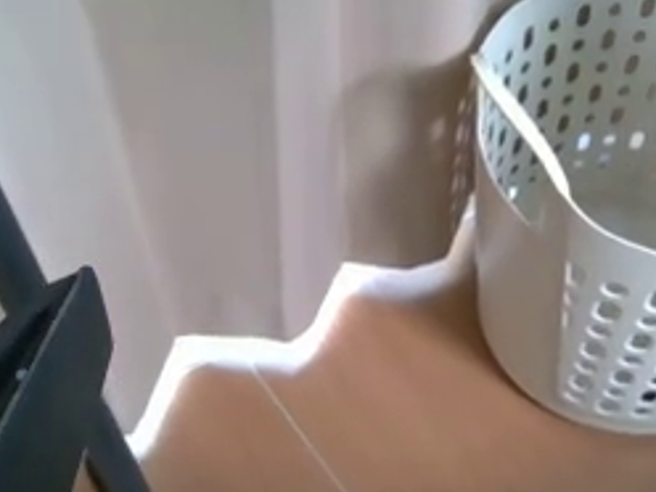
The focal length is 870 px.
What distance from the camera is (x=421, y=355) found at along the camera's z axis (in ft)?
3.105

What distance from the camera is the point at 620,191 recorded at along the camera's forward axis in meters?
1.021

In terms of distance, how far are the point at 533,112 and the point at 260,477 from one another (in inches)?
18.54

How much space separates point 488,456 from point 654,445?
6.84 inches

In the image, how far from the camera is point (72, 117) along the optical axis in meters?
0.650

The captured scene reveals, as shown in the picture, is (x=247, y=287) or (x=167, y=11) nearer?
(x=167, y=11)

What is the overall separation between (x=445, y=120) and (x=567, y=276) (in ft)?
0.754

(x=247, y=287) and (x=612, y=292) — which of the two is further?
(x=247, y=287)

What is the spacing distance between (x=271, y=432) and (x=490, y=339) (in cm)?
25.0

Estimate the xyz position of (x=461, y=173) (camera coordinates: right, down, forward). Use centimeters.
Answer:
(13.9, -7.4, 90.0)

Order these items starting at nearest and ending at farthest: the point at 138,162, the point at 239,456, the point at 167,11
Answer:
the point at 167,11 < the point at 138,162 < the point at 239,456

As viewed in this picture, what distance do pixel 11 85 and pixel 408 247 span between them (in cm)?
51.1

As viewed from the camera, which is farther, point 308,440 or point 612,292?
point 308,440

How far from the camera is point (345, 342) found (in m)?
0.962

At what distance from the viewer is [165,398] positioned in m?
0.914

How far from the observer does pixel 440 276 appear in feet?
3.313

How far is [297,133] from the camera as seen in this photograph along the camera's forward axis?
73.6cm

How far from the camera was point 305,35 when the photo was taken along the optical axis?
681 millimetres

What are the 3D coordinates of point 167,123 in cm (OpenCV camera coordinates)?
(-12.5, -9.6, 70.4)

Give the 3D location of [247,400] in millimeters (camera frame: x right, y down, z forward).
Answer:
(-85, 166, 917)

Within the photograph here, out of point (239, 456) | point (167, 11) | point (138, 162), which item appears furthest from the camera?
point (239, 456)

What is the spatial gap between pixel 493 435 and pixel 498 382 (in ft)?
0.214

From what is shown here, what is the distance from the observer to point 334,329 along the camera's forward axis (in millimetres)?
973
